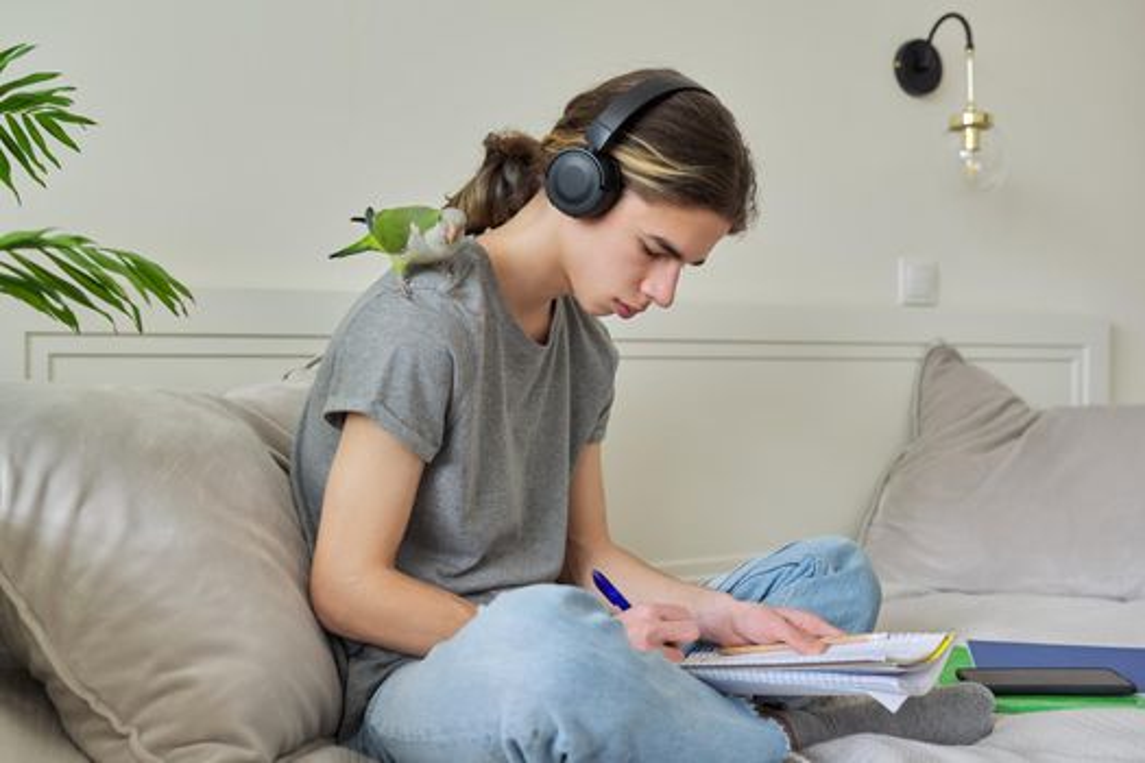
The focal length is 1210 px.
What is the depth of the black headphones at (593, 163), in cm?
110.7
